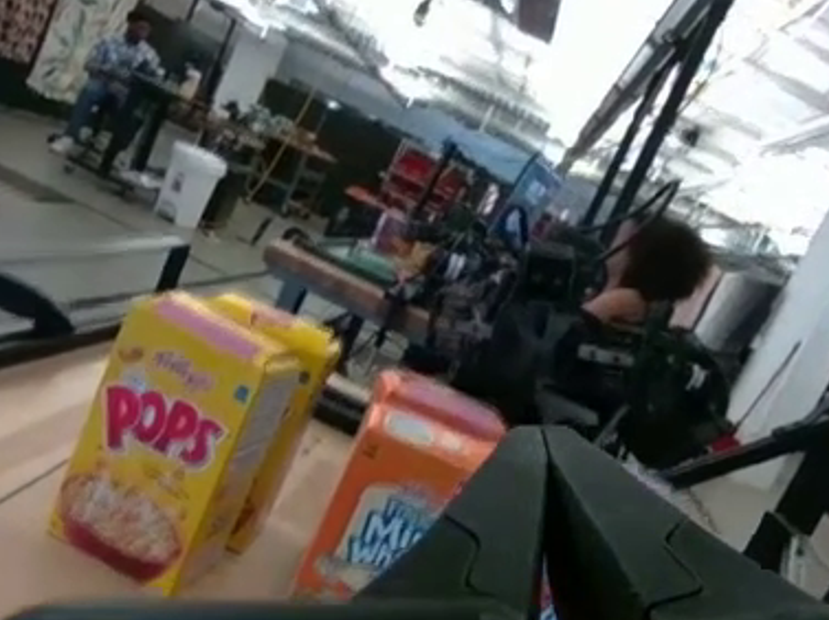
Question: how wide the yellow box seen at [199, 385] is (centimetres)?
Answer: Something like 8.0 cm.

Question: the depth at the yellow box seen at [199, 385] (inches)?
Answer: Its depth is about 12.7 in.

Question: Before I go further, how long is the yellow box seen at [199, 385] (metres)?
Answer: Approximately 0.131 m.

